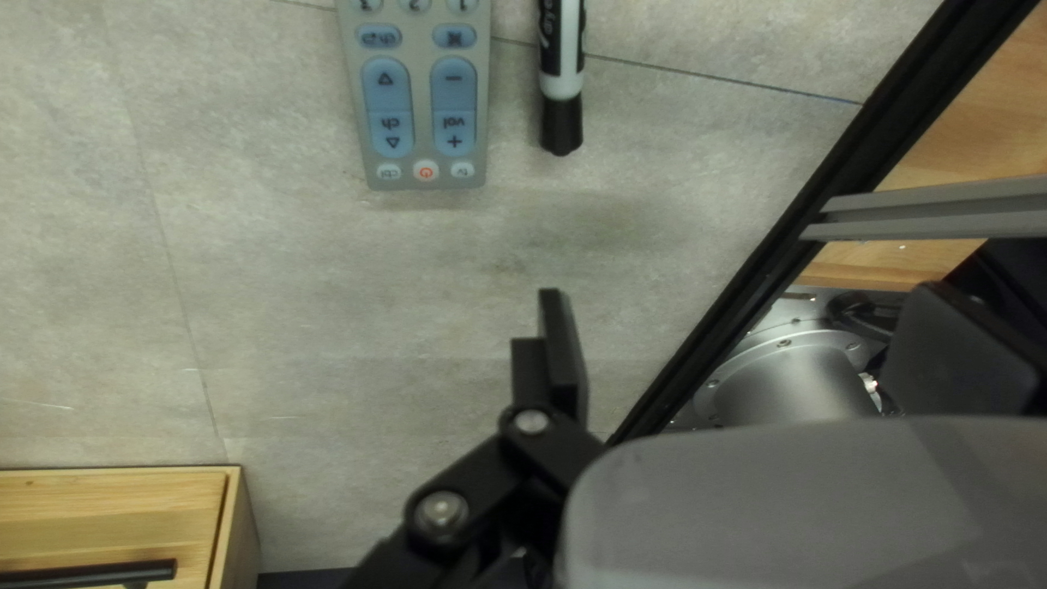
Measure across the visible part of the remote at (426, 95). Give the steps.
Physical size ≈ 4.6 cm
Opposite edges: (352, 95), (487, 95)
Size in pixels = 487 - 352 = 135 px
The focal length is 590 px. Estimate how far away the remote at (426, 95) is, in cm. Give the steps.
Distance = focal length · physical size / size in pixels = 590 · 4.6 / 135 = 20.1 cm
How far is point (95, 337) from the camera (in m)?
0.309
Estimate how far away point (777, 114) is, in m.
0.252
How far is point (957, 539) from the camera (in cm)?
6.6
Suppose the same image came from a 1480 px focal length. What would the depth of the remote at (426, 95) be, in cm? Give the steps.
Distance = focal length · physical size / size in pixels = 1480 · 4.6 / 135 = 50.4 cm
